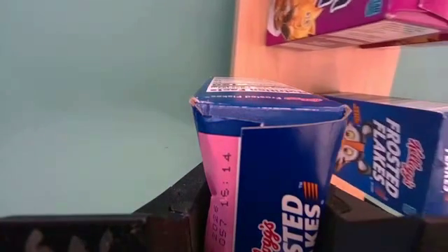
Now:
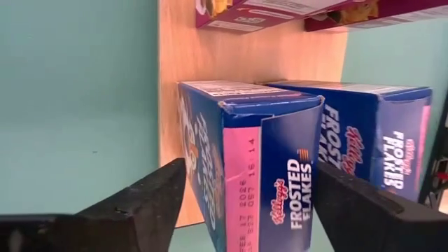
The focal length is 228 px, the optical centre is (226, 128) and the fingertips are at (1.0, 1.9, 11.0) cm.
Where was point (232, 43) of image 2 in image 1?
[293, 58]
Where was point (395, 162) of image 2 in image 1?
out of view
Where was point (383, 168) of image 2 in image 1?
[443, 176]
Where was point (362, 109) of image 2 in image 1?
[424, 125]
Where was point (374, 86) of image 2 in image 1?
[435, 104]
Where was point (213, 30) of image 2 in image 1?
[280, 48]
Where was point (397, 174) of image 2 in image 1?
out of view
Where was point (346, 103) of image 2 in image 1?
[409, 119]
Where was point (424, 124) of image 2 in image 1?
out of view
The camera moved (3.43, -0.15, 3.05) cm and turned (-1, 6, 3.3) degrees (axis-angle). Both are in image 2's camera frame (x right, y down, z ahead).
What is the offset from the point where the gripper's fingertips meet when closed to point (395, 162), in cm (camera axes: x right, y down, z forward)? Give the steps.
Match in image 1: out of view, so can't triangulate
Depth ≈ 11.5 cm
Right of the camera ≈ 8.7 cm
Down from the camera ≈ 1.7 cm
From the fingertips = (right, down, depth) - fingertips = (8.7, 1.7, 11.5) - (1.0, 1.9, 11.0) = (7.7, -0.2, 0.5) cm
Between the fingers? no
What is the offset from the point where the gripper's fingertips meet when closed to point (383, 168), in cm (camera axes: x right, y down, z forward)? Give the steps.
Match in image 1: (443, 176)
Lens distortion: small
Without the rotation = (443, 176) rotated by (1, -6, -3.3) degrees = (403, 157)
Disparity in x = 403 - 383 = 20 px
Pixels from centre = 403 - 226 = 177 px
Depth = (focal length · move right - pixels from centre · move ahead) / disparity = (228 · 3.43 - 177 · 3.05) / 20 = (782.04 - 539.85) / 20 = 242.19 / 20 = 12.1 cm
Right of the camera ≈ 8.5 cm
Down from the camera ≈ 2.2 cm
From the fingertips = (right, down, depth) - fingertips = (8.5, 2.2, 12.1) - (1.0, 1.9, 11.0) = (7.5, 0.3, 1.1) cm
Between the fingers? no
